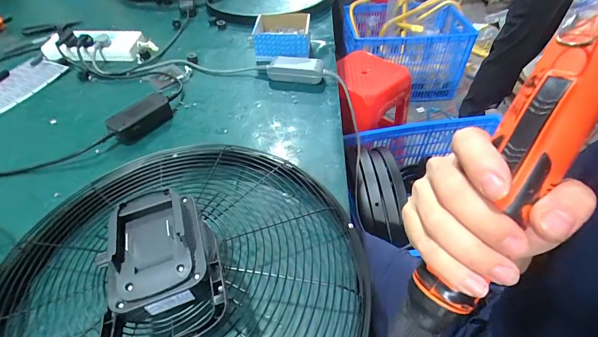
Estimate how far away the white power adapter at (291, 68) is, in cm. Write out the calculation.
Edge pixels: (267, 68), (323, 72)
True size ≈ 12.9 cm
Size in pixels = √((323 - 267)² + (72 - 68)²) = 56 px
Focal length ≈ 310 px
Distance = focal length · true size / size in pixels = 310 · 12.9 / 56 = 71.4 cm
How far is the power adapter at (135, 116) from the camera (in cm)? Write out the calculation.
Edge pixels: (108, 130), (167, 97)
True size ≈ 13.3 cm
Size in pixels = √((167 - 108)² + (130 - 97)²) = 68 px
Distance = focal length · true size / size in pixels = 310 · 13.3 / 68 = 60.6 cm
